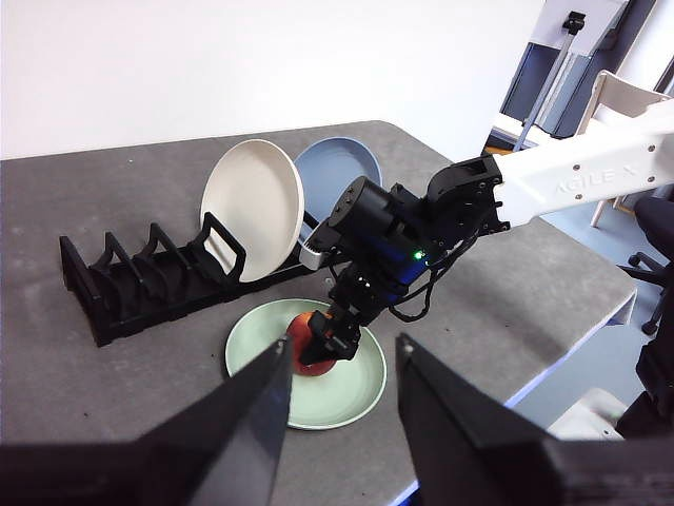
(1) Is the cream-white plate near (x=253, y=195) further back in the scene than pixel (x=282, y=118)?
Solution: no
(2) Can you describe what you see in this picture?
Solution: A robot arm with a black gripper is reaching onto a round red object on a pale green plate, on a dark table with a black rack and other plates behind it.
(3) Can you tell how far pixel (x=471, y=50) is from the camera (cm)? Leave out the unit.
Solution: 140
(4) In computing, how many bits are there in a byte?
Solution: Eight bits
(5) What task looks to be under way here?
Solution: Picking up or placing a red object on a plate
